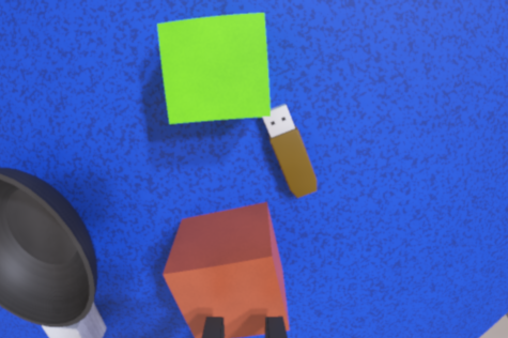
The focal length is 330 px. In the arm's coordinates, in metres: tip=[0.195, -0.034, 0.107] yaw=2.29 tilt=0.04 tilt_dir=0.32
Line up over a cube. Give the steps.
Cube: pixel (215, 67)
Going straight down, the gripper lands at: (245, 307)
Offset right in the picture ~ -0.010 m
Offset up in the picture ~ 0.101 m
Picture right, in the arm's axes = (cos(yaw), sin(yaw)) = (cos(2.29), sin(2.29)) = (-0.659, 0.752)
Picture up, in the arm's axes = (-sin(yaw), cos(yaw)) = (-0.752, -0.659)
Move = offset right * picture right + offset up * picture up = -0.010 * (-0.659, 0.752) + 0.101 * (-0.752, -0.659) = (-0.069, -0.074) m
New position = tip + move = (0.195, -0.034) + (-0.069, -0.074) = (0.126, -0.108) m
Length of the move = sqrt((-0.069)**2 + (-0.074)**2) = 0.101 m
Lined up before the move (within 0.02 m)? 0.101 >= 0.02, so no
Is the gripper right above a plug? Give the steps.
Plug: pixel (290, 152)
Going straight down, the gripper lands at: (245, 307)
Offset right in the picture ~ 0.022 m
Offset up in the picture ~ 0.060 m
Picture right, in the arm's axes = (cos(yaw), sin(yaw)) = (cos(2.29), sin(2.29)) = (-0.659, 0.752)
Picture up, in the arm's axes = (-sin(yaw), cos(yaw)) = (-0.752, -0.659)
Move = offset right * picture right + offset up * picture up = 0.022 * (-0.659, 0.752) + 0.060 * (-0.752, -0.659) = (-0.060, -0.023) m
New position = tip + move = (0.195, -0.034) + (-0.060, -0.023) = (0.135, -0.057) m
Length of the move = sqrt((-0.060)**2 + (-0.023)**2) = 0.064 m
Lined up (within 0.02 m)? 0.064 >= 0.02, so no
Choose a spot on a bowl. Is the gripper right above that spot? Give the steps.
Bowl: pixel (24, 245)
Going straight down, the gripper lands at: (245, 307)
Offset right in the picture ~ -0.150 m
Offset up in the picture ~ -0.003 m
Picture right, in the arm's axes = (cos(yaw), sin(yaw)) = (cos(2.29), sin(2.29)) = (-0.659, 0.752)
Picture up, in the arm's axes = (-sin(yaw), cos(yaw)) = (-0.752, -0.659)
Move = offset right * picture right + offset up * picture up = -0.150 * (-0.659, 0.752) + (-0.003) * (-0.752, -0.659) = (0.101, -0.111) m
New position = tip + move = (0.195, -0.034) + (0.101, -0.111) = (0.296, -0.145) m
Length of the move = sqrt(0.101**2 + (-0.111)**2) = 0.150 m
Lined up (within 0.02 m)? 0.150 >= 0.02, so no
